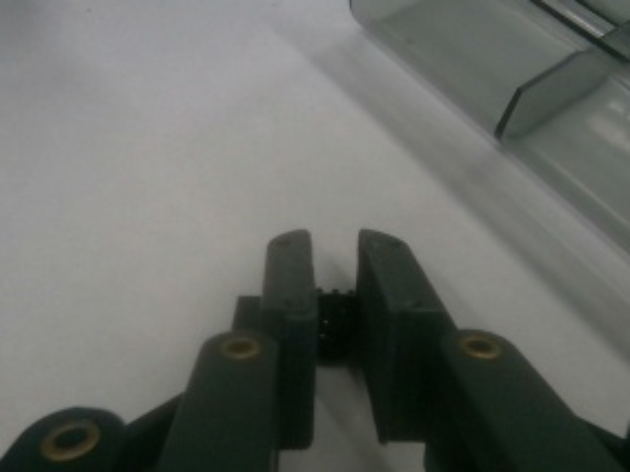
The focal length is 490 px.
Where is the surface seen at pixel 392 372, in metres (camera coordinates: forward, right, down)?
(0.073, 0.012, 0.020)

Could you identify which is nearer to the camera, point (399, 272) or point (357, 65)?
point (399, 272)

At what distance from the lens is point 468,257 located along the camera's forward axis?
0.397 feet

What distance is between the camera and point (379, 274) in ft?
0.263

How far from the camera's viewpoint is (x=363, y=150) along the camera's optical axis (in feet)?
0.446

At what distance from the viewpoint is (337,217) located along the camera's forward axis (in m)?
0.126

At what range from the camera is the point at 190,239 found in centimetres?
12.2

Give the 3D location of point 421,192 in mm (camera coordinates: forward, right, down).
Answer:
(130, 28, -11)

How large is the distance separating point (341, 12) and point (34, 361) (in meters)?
0.140

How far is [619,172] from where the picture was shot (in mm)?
132

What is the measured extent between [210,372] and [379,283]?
0.030 meters

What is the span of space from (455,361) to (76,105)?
0.131 m

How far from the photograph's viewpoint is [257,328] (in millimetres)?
78

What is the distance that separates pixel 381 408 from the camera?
0.077 meters

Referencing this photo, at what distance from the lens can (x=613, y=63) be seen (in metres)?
0.139

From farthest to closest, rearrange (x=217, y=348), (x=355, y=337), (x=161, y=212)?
(x=161, y=212) > (x=355, y=337) > (x=217, y=348)

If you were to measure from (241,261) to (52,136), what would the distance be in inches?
2.74

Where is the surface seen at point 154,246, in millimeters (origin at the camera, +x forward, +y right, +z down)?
(120, -40, 3)

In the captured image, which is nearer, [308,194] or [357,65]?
[308,194]

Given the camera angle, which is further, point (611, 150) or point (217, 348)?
point (611, 150)

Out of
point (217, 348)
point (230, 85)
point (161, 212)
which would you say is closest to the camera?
point (217, 348)

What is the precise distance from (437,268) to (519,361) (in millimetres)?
55

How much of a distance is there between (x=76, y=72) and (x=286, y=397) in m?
0.129
